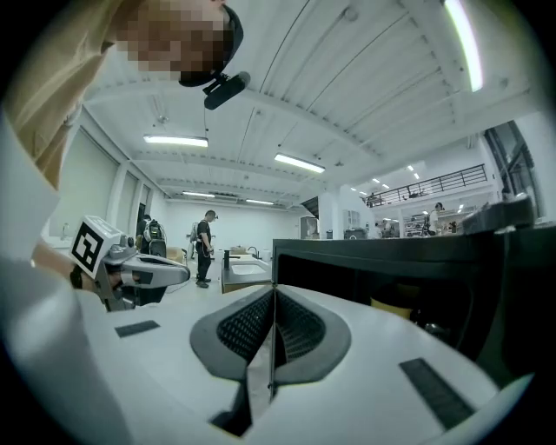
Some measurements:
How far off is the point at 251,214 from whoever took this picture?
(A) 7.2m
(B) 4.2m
B
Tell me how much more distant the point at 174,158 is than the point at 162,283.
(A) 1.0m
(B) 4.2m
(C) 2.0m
C
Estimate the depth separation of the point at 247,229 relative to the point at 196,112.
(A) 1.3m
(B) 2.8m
B
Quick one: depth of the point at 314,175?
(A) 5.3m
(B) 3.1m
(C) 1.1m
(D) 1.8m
B
